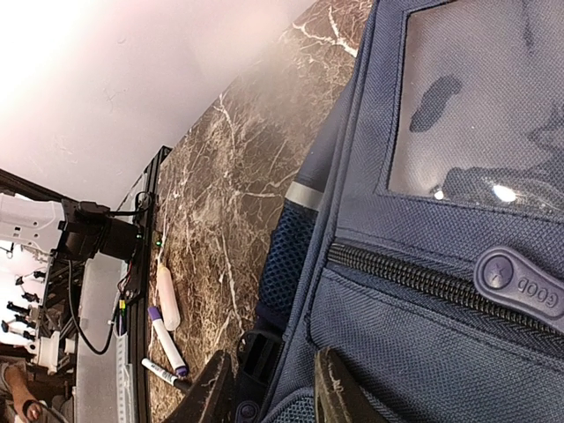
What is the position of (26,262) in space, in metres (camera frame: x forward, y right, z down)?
(2.650, -2.861, 0.581)

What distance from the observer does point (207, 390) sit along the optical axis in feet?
0.225

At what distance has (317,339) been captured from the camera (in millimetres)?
95

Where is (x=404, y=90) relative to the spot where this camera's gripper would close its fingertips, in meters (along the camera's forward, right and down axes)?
(0.009, 0.050, -0.099)

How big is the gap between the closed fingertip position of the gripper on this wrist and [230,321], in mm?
170

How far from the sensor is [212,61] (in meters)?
0.449

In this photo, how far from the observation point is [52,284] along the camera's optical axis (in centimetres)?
288.0

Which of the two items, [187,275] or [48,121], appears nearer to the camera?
[187,275]

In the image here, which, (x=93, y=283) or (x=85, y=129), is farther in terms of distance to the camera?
(x=93, y=283)

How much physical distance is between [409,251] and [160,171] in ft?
1.726

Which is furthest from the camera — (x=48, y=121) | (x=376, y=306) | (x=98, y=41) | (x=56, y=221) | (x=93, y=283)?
(x=93, y=283)

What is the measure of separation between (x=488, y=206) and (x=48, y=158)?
2.455 feet

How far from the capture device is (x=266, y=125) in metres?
0.321

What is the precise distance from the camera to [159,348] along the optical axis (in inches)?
12.91

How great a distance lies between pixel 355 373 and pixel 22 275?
4.210 metres

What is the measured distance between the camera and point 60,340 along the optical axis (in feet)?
2.608

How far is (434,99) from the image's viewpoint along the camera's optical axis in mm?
93

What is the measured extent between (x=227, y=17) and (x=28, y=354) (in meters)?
1.159

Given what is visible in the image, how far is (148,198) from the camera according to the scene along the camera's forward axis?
0.513 meters

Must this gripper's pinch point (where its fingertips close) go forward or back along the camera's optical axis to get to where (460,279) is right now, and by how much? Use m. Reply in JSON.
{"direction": "back", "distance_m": 0.027}

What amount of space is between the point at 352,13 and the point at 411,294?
0.325 meters

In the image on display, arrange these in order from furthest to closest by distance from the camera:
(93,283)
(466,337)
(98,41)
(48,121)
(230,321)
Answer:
(93,283) → (48,121) → (98,41) → (230,321) → (466,337)

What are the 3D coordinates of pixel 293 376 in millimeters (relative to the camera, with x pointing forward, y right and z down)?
(94, 7, 57)

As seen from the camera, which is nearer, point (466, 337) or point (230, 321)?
point (466, 337)

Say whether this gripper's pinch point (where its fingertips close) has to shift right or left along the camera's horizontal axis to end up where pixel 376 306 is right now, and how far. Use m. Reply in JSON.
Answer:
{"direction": "right", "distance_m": 0.030}

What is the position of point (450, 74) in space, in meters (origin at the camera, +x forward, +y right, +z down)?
(0.089, 0.064, -0.050)

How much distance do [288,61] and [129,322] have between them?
0.440m
